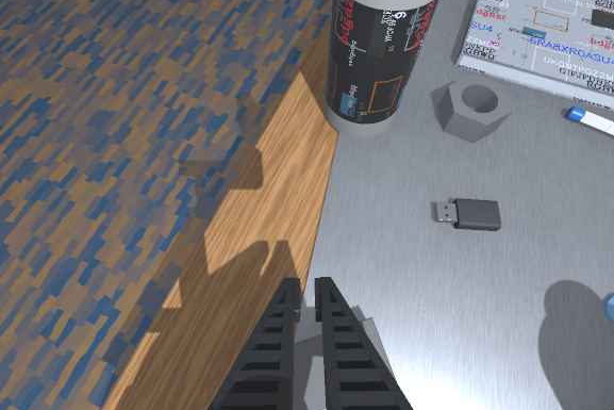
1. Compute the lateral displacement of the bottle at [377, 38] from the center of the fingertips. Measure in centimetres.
right by 4 cm
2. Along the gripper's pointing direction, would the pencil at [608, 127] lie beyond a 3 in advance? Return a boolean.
true
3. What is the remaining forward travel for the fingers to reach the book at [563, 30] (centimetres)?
20 cm
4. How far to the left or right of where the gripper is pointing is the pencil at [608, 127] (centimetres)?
right by 21 cm
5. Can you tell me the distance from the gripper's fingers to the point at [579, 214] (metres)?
0.20 m
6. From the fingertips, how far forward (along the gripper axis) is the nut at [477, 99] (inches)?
6 in
